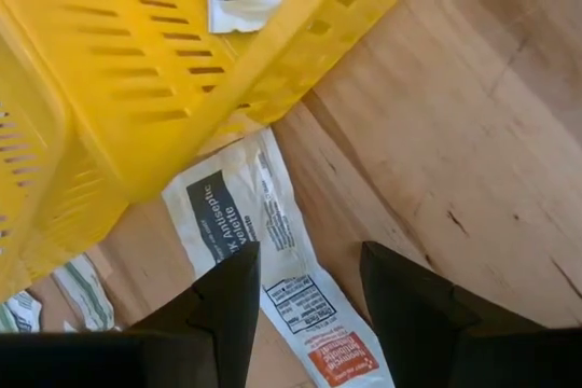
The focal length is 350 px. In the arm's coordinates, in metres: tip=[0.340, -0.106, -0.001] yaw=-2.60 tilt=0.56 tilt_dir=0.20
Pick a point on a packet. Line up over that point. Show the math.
Packet: pixel (281, 245)
Spot straight below the gripper: (326, 246)
Offset right in the picture ≈ -0.015 m
Offset up in the picture ≈ -0.002 m
Picture right, in the arm's axes = (cos(yaw), sin(yaw)) = (cos(-2.60), sin(-2.60)) = (-0.857, -0.516)
Picture up, in the arm's axes = (-sin(yaw), cos(yaw)) = (0.516, -0.857)
Move = offset right × picture right + offset up × picture up = -0.015 × (-0.857, -0.516) + (-0.002) × (0.516, -0.857) = (0.012, 0.009) m
Target = tip + move = (0.340, -0.106) + (0.012, 0.009) = (0.352, -0.097) m
Distance to move = √(0.012² + 0.009²) = 0.015 m
Lined up to begin with (within 0.02 m)? 0.015 < 0.02, so yes
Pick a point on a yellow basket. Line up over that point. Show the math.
Yellow basket: pixel (126, 98)
Spot straight below the gripper: (326, 246)
Offset right in the picture ≈ -0.032 m
Offset up in the picture ≈ 0.045 m
Picture right, in the arm's axes = (cos(yaw), sin(yaw)) = (cos(-2.60), sin(-2.60)) = (-0.857, -0.516)
Picture up, in the arm's axes = (-sin(yaw), cos(yaw)) = (0.516, -0.857)
Move = offset right × picture right + offset up × picture up = -0.032 × (-0.857, -0.516) + 0.045 × (0.516, -0.857) = (0.051, -0.022) m
Target = tip + move = (0.340, -0.106) + (0.051, -0.022) = (0.391, -0.128) m
Distance to move = √(0.051² + (-0.022)²) = 0.056 m
Lined up to begin with (within 0.02 m)? 0.056 ≥ 0.02, so no
